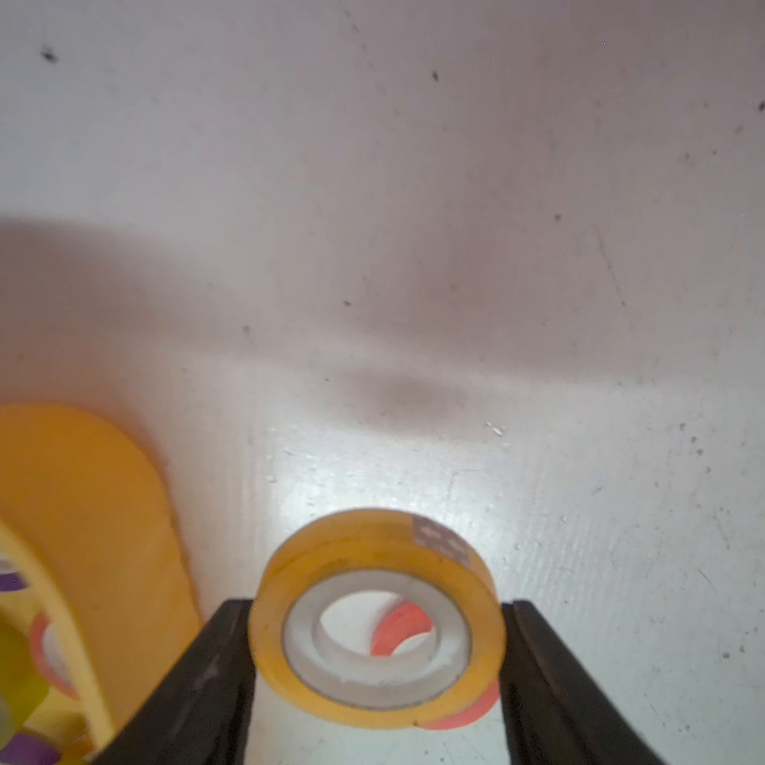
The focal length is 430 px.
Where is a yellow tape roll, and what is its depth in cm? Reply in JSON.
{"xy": [357, 551], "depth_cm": 9.2}
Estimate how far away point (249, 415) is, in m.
0.150
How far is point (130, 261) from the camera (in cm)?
13.8
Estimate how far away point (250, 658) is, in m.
0.090
